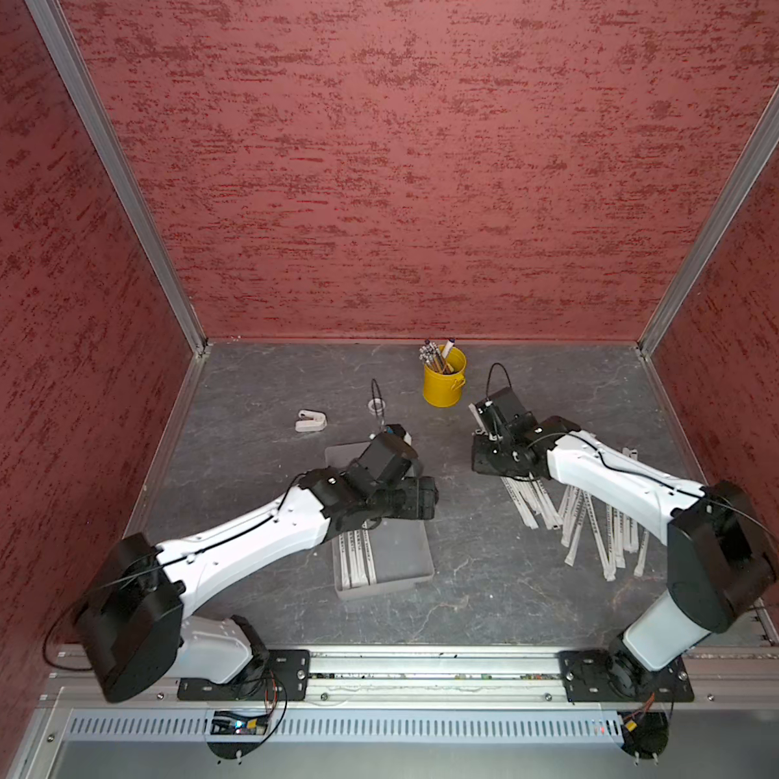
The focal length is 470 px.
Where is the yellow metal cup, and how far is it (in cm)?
(441, 389), 105.3 cm
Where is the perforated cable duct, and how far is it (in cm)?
(83, 727), 71.3 cm
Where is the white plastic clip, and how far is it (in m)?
(308, 420), 1.057 m
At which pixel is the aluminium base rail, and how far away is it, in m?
(380, 676), 0.770 m
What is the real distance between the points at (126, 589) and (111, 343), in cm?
59.5
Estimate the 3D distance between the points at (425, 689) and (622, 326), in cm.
97.2
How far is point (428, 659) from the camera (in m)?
0.78
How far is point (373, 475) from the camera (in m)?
0.62
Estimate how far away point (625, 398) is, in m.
1.13
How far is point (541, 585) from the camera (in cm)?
85.3
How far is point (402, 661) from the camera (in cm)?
77.9
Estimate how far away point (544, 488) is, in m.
0.97
